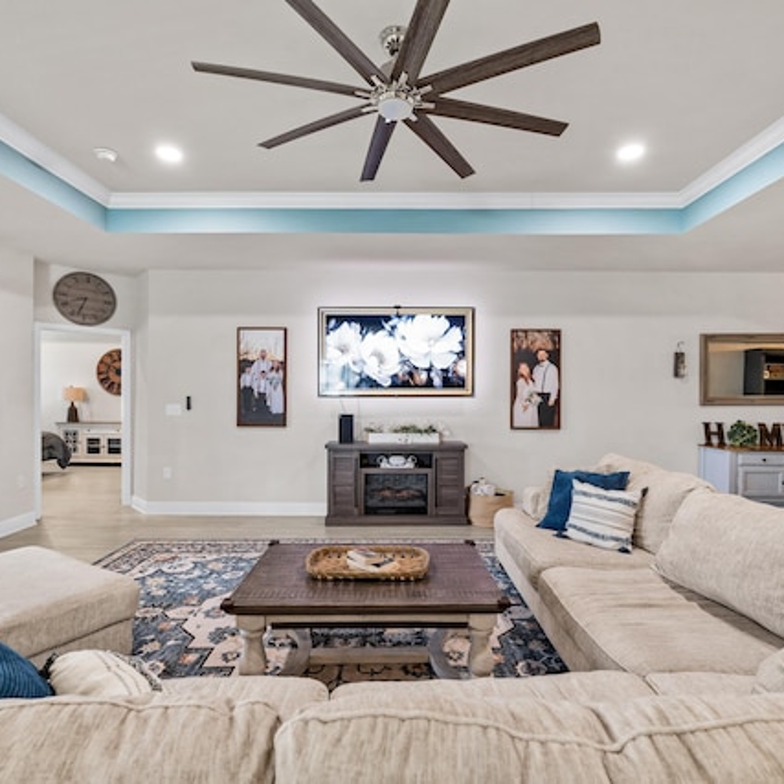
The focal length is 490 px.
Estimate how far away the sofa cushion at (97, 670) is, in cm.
105.0
